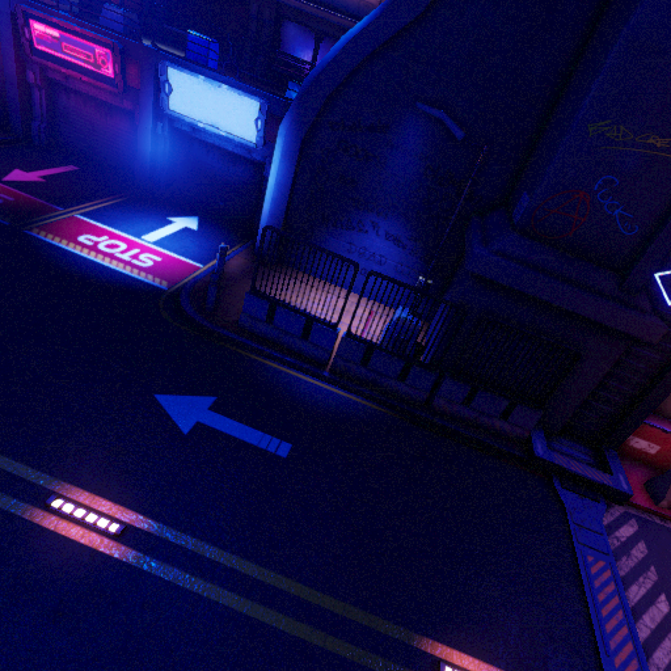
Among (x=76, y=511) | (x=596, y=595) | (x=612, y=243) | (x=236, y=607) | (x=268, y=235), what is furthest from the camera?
(x=268, y=235)

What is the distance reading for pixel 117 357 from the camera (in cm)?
930

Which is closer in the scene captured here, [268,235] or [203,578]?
[203,578]

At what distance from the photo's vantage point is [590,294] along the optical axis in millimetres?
8678

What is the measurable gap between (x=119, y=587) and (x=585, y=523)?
29.2ft

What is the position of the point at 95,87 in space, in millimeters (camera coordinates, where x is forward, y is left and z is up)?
(15124, 8446, 8811)

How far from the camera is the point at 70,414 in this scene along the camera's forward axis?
7905 mm

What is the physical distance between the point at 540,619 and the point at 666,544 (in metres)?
4.53

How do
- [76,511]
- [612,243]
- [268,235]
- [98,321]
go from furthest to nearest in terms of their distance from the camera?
[268,235], [98,321], [612,243], [76,511]

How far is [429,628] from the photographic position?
21.5 feet

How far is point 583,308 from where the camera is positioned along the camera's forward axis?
874 centimetres

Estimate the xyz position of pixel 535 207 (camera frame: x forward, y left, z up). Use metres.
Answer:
(8.68, -4.32, 2.77)

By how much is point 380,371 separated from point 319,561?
4.57 meters

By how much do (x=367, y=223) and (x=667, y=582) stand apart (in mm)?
11336

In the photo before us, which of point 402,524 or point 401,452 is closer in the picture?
point 402,524

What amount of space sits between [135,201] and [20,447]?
10.9m

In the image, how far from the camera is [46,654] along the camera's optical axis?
17.4 ft

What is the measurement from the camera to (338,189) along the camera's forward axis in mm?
12648

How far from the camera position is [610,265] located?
28.9 ft

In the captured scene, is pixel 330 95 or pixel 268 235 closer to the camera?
pixel 330 95

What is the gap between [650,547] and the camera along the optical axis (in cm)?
902

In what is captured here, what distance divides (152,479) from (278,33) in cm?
1887

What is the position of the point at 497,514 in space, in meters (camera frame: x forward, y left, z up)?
(8.62, -3.38, -3.69)
